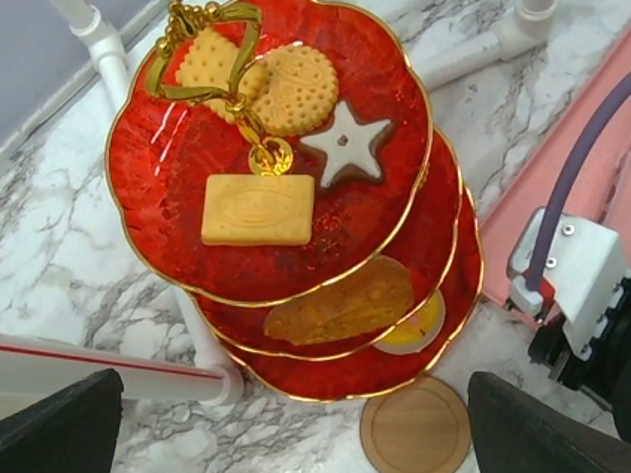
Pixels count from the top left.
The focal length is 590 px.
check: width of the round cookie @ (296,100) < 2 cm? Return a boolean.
False
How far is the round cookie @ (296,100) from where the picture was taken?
29.0 cm
